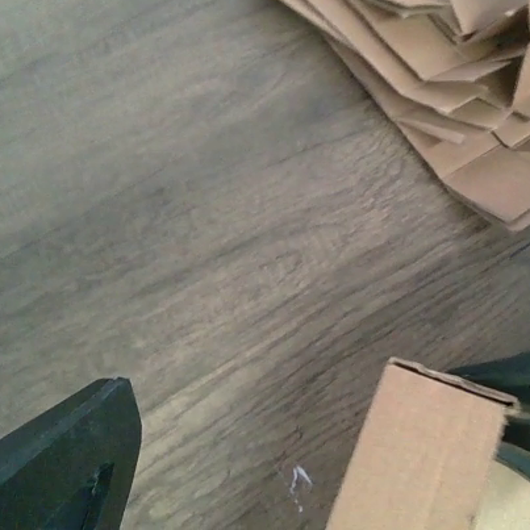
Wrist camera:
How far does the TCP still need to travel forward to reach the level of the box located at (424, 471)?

6.2 centimetres.

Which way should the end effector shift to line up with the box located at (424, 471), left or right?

Right.

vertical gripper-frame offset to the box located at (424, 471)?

Down: 9.4 centimetres.

